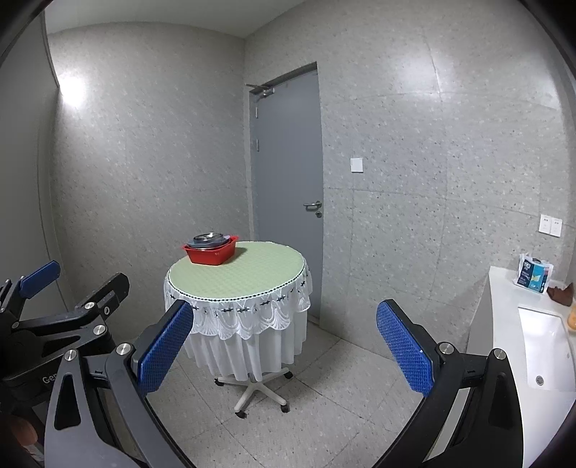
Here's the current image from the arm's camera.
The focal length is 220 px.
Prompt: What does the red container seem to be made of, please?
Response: Plastic

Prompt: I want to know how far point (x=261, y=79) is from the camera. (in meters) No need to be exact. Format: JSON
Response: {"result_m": 1.44}

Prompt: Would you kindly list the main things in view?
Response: Gripper, table, tablecloth, red tub, door, counter, sink, wall switches

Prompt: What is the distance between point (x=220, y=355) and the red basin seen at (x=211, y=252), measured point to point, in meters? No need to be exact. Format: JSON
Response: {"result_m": 0.33}

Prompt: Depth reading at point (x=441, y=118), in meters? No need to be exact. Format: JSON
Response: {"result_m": 0.68}

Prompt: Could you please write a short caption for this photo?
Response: A gripper reaches into a grey room with a cloth-covered round table near a closed door.

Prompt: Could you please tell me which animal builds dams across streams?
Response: The beaver

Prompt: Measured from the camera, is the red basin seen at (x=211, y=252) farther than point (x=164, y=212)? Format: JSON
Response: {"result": false}

